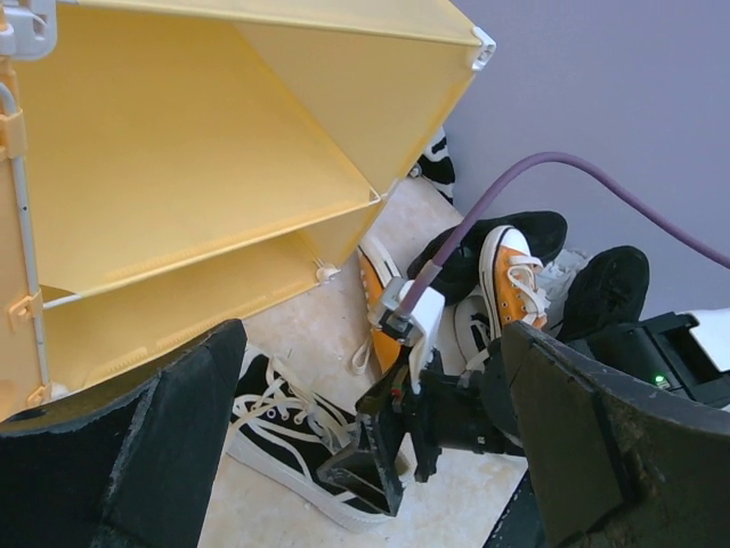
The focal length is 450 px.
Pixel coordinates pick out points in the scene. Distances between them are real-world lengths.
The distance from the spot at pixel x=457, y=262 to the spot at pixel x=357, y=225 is 0.177m.
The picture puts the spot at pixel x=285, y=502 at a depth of 0.425m.
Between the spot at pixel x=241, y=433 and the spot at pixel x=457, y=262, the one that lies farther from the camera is the spot at pixel x=457, y=262.
